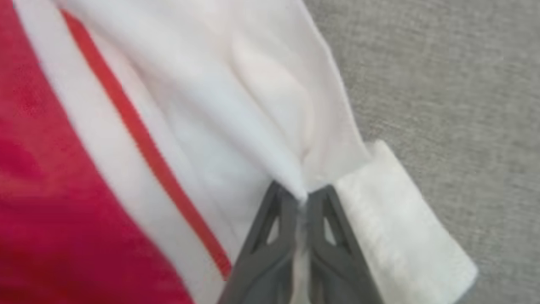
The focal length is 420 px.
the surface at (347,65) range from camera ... 0.112 m
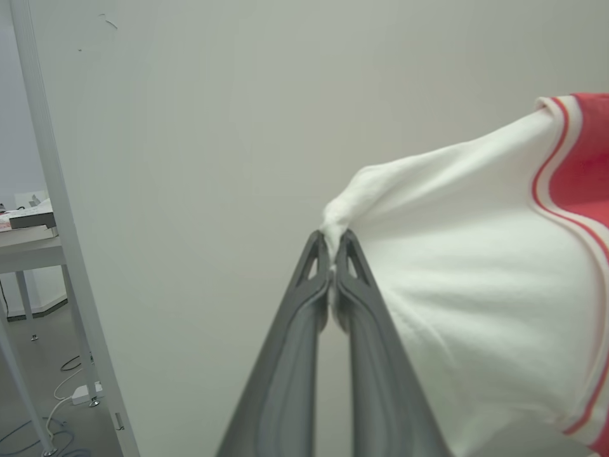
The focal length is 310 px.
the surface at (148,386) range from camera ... 0.518 m
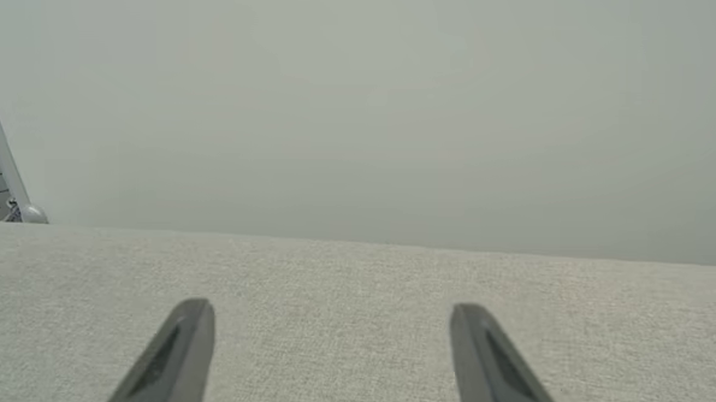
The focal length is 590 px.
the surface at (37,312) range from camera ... 0.374 m
